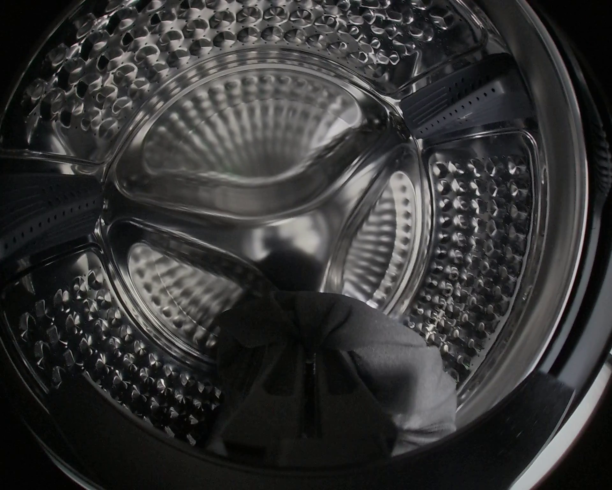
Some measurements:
<question>Depth estimate for pixel [431, 113], please. Use centimeters. Leave out the unit.</question>
<answer>12.3</answer>
<question>Estimate the true distance between pixel [188, 214] and pixel [431, 113]. Use centimeters. Leave out the unit.</question>
<answer>29.1</answer>
<question>is the camera less than 10cm away from pixel [188, 214]</question>
<answer>no</answer>
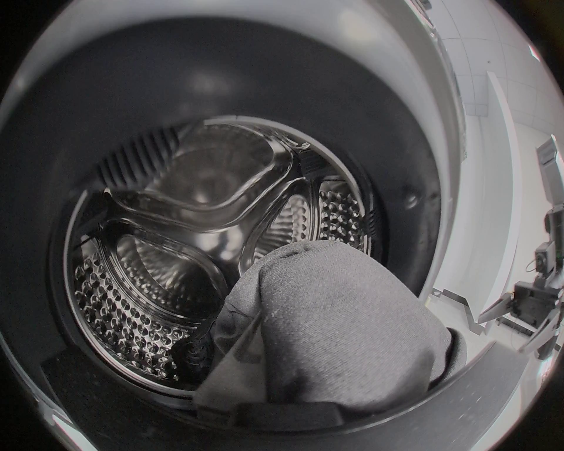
<question>Depth estimate for the steel drum seen at [194, 194], please. Use centimeters. Leave out the unit.</question>
<answer>26.1</answer>
<question>Estimate the true distance between the steel drum seen at [194, 194] and pixel [243, 226]. Use centimeters. Leave out the unit.</question>
<answer>11.6</answer>
<question>is the camera less than 10cm away from pixel [252, 223]</question>
<answer>no</answer>
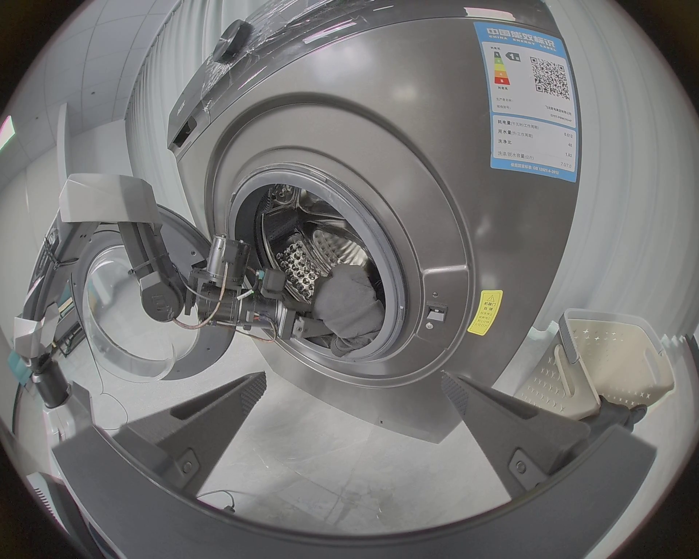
<question>Depth estimate for pixel [259, 139], please. Use centimeters. Leave out the unit.</question>
<answer>17.6</answer>
<question>Estimate the true distance between pixel [362, 206] and pixel [259, 139]. Use centimeters. Leave out the unit.</question>
<answer>15.1</answer>
<question>is the camera less than 9.9cm away from pixel [457, 297]</question>
<answer>no</answer>
